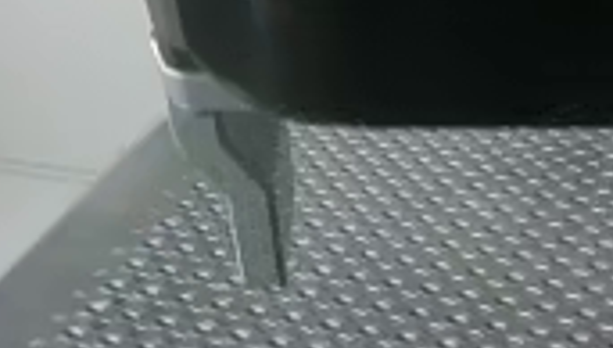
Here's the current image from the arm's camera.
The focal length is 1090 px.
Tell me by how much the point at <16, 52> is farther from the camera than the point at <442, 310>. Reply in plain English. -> Approximately 136.0 centimeters.
